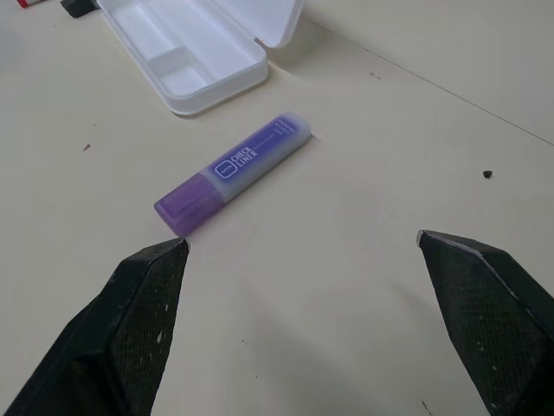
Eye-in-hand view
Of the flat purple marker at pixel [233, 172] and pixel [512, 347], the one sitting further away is the flat purple marker at pixel [233, 172].
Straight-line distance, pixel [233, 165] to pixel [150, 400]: sixteen centimetres.
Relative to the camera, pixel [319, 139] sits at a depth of twenty-four centimetres.
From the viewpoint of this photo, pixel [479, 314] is seven centimetres away.
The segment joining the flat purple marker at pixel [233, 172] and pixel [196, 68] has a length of thirteen centimetres.
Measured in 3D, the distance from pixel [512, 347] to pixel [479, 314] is one centimetre.
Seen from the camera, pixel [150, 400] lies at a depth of seven centimetres.
